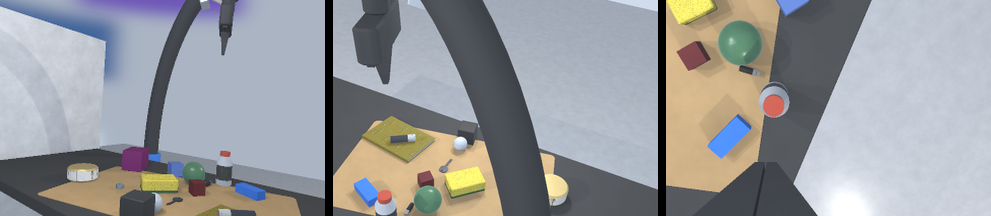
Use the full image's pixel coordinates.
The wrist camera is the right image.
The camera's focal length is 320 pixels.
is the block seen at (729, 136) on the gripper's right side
No.
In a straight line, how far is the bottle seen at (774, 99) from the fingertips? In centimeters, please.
Around 29.1 centimeters.
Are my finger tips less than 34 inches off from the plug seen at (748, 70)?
Yes.
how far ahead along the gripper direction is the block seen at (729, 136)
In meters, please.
Around 0.360 meters.
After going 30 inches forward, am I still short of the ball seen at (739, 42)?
No.
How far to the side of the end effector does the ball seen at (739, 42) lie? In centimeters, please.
Left by 5.4 centimeters.
